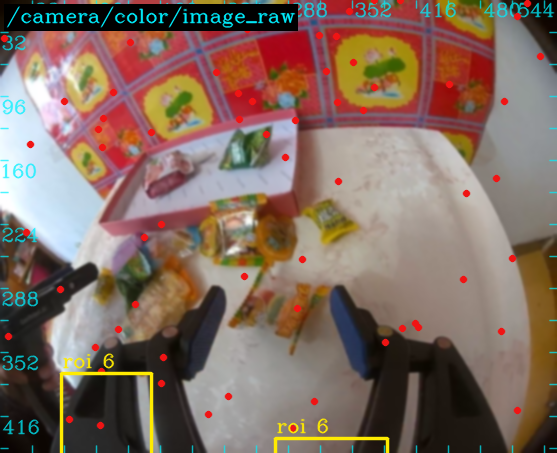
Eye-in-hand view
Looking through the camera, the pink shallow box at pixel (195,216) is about 7.8in away.
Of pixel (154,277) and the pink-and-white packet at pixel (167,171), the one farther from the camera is the pink-and-white packet at pixel (167,171).
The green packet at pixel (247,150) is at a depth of 9.2in.
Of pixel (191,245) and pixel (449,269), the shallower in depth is pixel (449,269).
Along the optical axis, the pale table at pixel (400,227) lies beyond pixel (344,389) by 2.1in.
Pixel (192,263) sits 7.5in from the camera.
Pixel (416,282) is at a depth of 5.2in.
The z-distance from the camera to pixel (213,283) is 6.9in.
